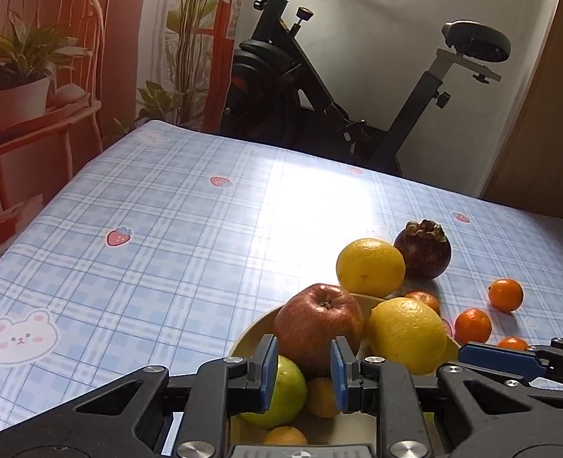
Which one is more distant from the lens: pixel [24, 386] or pixel [250, 5]?
Options: pixel [250, 5] | pixel [24, 386]
pixel [250, 5]
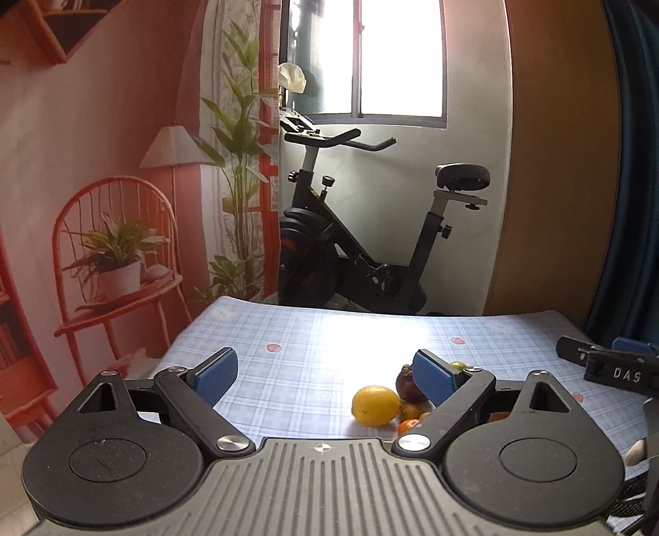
Which one is more distant from the lens: pixel [194, 186] or pixel [312, 280]?
Options: pixel [194, 186] | pixel [312, 280]
pixel [312, 280]
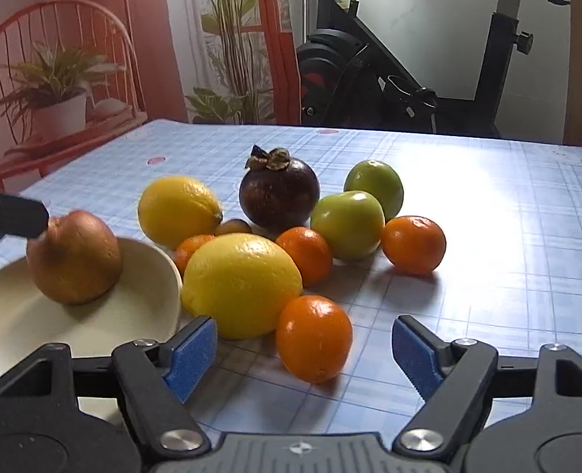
Which one is more distant from the lens: pixel [484, 284] or pixel [464, 125]?
Options: pixel [464, 125] | pixel [484, 284]
pixel [464, 125]
